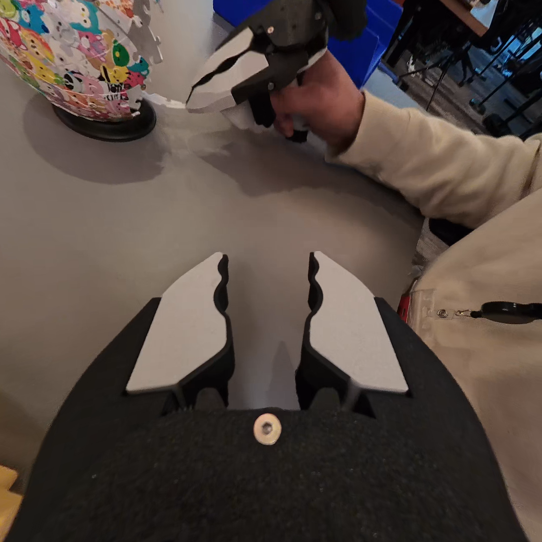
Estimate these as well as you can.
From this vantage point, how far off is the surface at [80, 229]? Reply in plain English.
The depth of the surface at [80, 229] is 0.192 m.
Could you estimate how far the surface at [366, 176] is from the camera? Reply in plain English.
The surface at [366, 176] lies at roughly 0.363 m from the camera.
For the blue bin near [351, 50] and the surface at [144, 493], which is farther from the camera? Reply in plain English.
Of the blue bin near [351, 50] and the surface at [144, 493], the one sitting further away is the blue bin near [351, 50].
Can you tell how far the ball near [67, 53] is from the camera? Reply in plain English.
Looking through the camera, the ball near [67, 53] is about 0.151 m away.
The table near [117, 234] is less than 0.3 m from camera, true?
yes
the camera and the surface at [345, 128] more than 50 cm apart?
no
